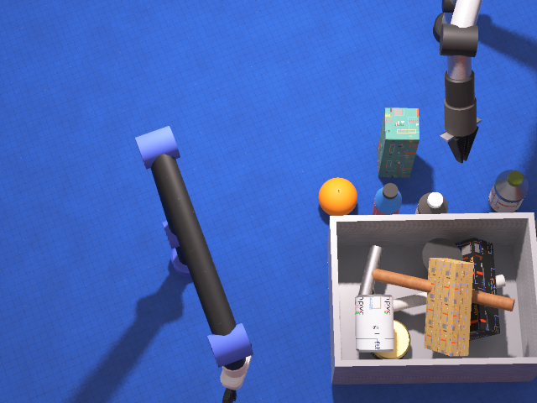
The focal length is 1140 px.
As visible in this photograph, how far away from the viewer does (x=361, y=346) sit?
2.193m

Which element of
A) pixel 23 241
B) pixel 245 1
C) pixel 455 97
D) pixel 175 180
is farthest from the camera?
pixel 245 1

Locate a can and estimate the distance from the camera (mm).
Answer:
[374,322], 2185 mm

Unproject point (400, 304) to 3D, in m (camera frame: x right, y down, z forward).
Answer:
(0.265, 0.206, 2.283)

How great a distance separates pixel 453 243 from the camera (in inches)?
90.31

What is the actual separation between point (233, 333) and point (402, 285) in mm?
539

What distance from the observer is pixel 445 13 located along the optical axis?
8.148 feet

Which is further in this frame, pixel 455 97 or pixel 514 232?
pixel 514 232

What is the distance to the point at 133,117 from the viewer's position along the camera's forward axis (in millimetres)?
2510

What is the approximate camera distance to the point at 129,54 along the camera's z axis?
8.415 feet

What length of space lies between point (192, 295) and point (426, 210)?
51.3 centimetres

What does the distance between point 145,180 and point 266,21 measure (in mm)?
466

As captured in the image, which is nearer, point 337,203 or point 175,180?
point 175,180

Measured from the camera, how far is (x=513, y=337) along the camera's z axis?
2.320 metres

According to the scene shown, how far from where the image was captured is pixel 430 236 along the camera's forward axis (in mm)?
2330

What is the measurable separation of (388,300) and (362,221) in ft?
0.537

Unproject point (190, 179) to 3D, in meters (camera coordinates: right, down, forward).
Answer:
(-0.167, -0.048, 2.457)

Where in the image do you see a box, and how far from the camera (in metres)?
(449, 306), 2.171 metres

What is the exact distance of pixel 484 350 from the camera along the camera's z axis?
231.2 cm
